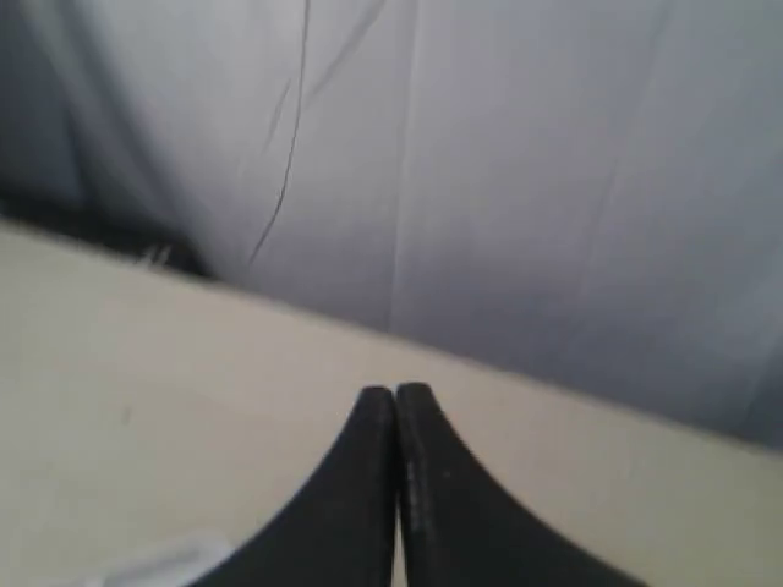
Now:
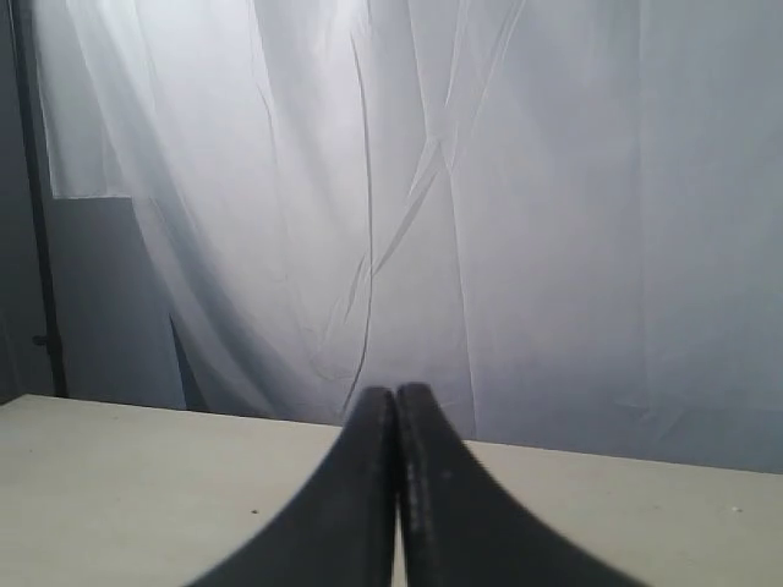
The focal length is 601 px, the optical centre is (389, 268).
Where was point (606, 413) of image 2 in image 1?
[530, 314]
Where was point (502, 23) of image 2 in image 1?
out of view
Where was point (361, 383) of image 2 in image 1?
[277, 234]
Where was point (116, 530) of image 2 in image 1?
out of view
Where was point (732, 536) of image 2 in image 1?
[626, 497]
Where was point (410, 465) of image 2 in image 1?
on the gripper
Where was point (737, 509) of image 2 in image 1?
[637, 463]
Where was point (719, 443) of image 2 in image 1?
[634, 361]
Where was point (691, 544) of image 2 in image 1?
[585, 504]
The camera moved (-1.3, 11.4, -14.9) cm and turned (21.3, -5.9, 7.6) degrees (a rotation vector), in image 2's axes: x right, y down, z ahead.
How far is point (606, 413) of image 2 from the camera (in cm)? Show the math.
In image 1: (530, 314)
Lens distortion: small
Corrected for the turn = (530, 314) rotated by (-21.3, 5.9, -7.6) degrees = (638, 535)
Parallax in y = 535 - 413 = 122 px
Pixels from centre = 535 - 268 = 267 px
Depth = (focal length · move down - pixels from centre · move ahead) / parallax = (601 · 11.4 - 267 · (-14.9)) / 122 = (6851.4 - (-3978.3)) / 122 = 10829.7 / 122 = 88.8 cm
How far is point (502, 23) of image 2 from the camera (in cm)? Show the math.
In image 1: out of view, so can't triangulate
Depth by eye ≈ 80.2 cm
